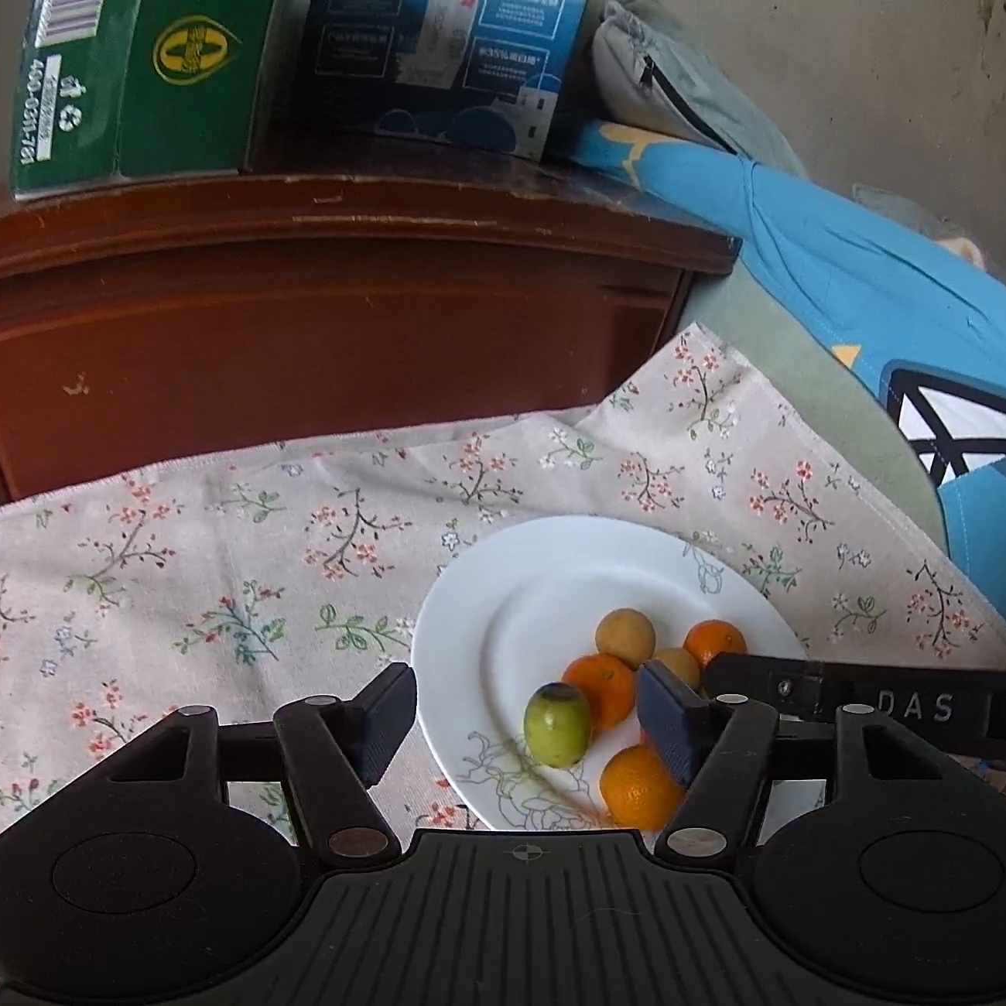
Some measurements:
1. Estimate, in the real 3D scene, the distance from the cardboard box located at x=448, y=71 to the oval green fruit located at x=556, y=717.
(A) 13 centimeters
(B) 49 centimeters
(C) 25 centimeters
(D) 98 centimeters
B
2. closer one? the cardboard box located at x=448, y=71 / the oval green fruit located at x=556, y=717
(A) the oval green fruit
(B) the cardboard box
A
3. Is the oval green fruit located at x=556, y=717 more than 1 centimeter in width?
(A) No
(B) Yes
B
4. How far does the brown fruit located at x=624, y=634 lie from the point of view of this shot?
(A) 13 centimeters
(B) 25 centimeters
B
